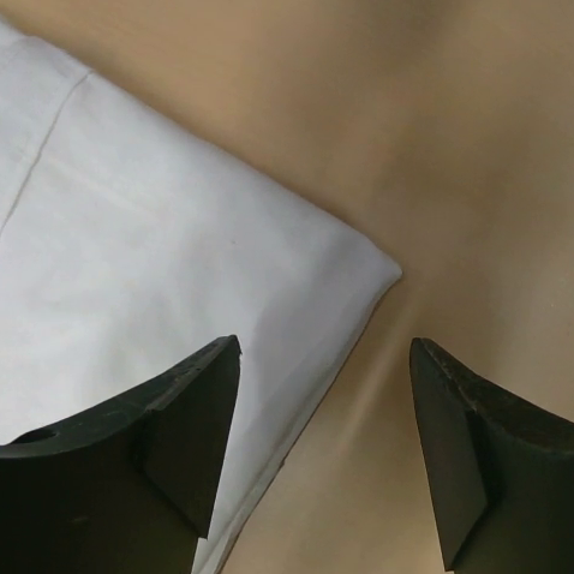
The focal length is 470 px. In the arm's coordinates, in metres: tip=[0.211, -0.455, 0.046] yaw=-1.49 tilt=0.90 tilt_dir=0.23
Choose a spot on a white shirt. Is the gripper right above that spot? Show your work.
White shirt: pixel (148, 265)
Going straight down, the gripper lands at: (337, 339)
Gap right in the image ≈ -0.073 m
Gap up in the image ≈ 0.028 m
Image right, in the arm's axes = (cos(yaw), sin(yaw)) = (cos(-1.49), sin(-1.49)) = (0.081, -0.997)
Image up, in the arm's axes = (-sin(yaw), cos(yaw)) = (0.997, 0.081)
Move = gap right × image right + gap up × image up = -0.073 × (0.081, -0.997) + 0.028 × (0.997, 0.081) = (0.022, 0.075) m
New position = tip + move = (0.211, -0.455) + (0.022, 0.075) = (0.233, -0.380) m
Distance to move = √(0.022² + 0.075²) = 0.078 m
Lined up (within 0.02 m)? 0.078 ≥ 0.02, so no
